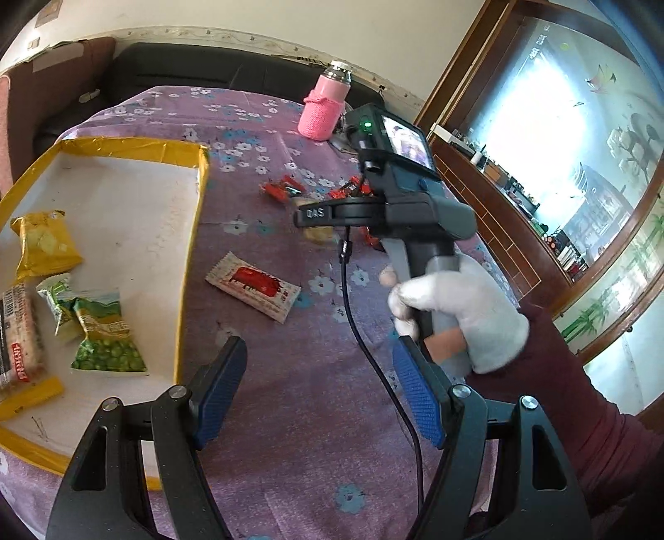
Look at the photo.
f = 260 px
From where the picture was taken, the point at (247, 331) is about 181 millimetres away.
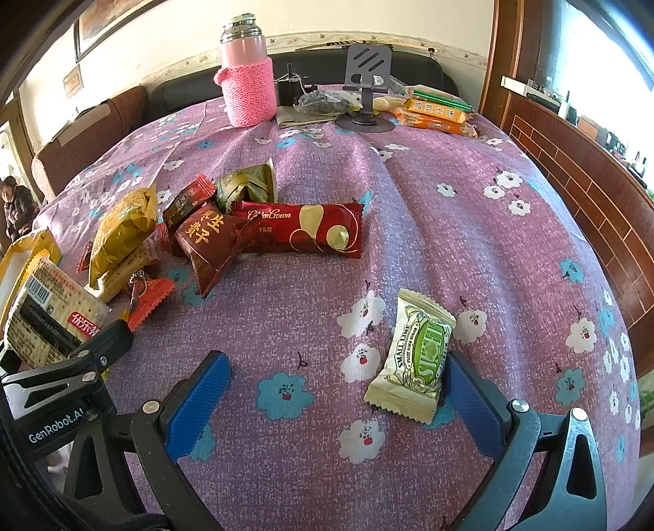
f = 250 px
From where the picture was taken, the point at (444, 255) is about 147 millimetres away.
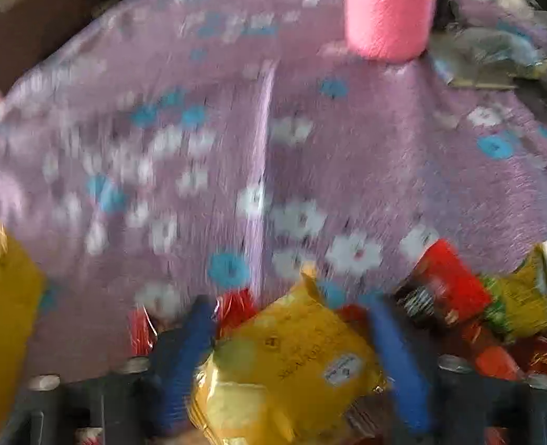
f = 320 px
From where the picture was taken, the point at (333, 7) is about 315 millimetres away.
